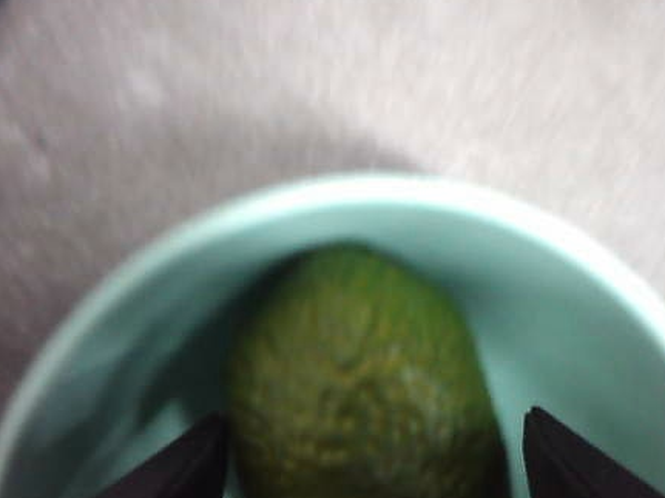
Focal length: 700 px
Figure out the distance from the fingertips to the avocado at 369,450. Roughly 1.7cm
